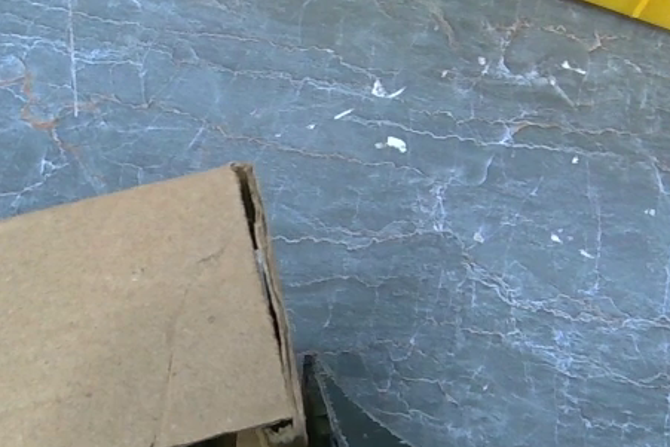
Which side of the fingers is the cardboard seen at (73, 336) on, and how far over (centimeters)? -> Roughly 3.1 cm left for the cardboard seen at (73, 336).
